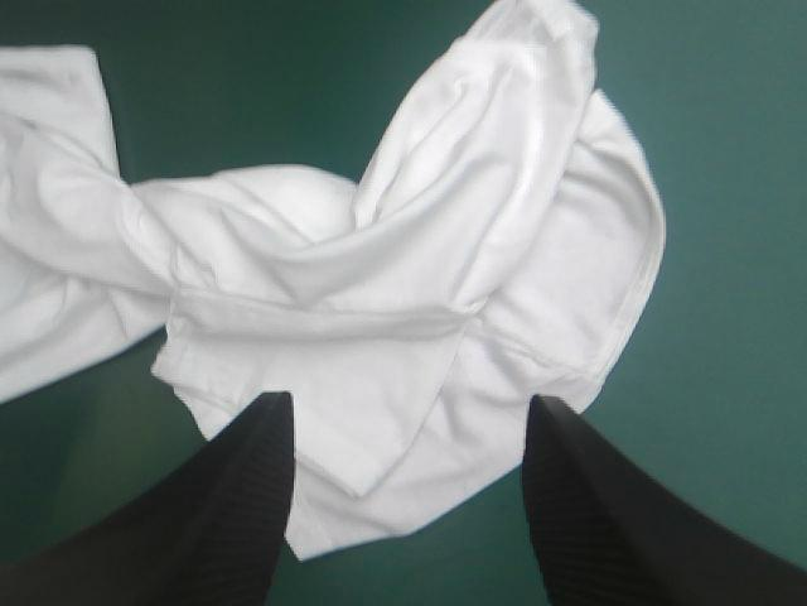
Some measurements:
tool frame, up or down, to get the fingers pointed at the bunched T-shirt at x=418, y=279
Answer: Down.
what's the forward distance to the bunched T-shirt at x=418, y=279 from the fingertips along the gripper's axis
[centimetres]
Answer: Approx. 25.5 cm.
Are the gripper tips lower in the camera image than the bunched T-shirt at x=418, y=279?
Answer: Yes.
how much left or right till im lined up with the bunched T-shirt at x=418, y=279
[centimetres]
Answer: Right 0.8 cm.
